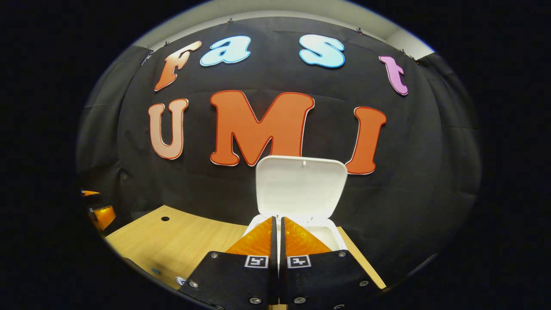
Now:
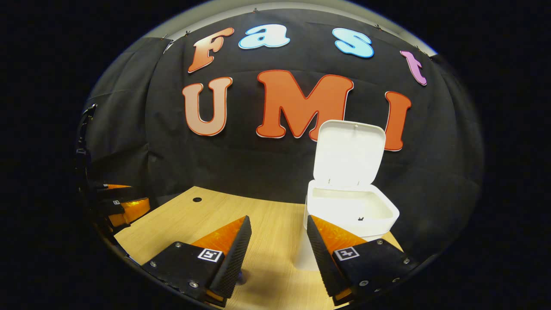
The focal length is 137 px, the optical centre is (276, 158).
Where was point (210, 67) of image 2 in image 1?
[172, 86]
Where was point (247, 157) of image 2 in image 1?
[205, 183]
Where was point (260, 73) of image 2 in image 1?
[213, 95]
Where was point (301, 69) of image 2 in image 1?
[255, 88]
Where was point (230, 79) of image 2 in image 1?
[186, 101]
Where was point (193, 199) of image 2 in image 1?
[161, 218]
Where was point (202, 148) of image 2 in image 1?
[166, 170]
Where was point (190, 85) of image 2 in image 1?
[154, 105]
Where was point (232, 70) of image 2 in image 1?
[191, 90]
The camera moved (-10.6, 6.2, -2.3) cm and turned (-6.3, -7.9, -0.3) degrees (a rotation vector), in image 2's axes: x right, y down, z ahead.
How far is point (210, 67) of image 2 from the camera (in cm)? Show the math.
Match in image 1: (172, 86)
Lens distortion: too large to triangulate
Depth by eye: about 44.2 cm
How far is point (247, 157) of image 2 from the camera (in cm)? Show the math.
Match in image 1: (205, 183)
Lens distortion: too large to triangulate
Depth by eye: about 60.2 cm
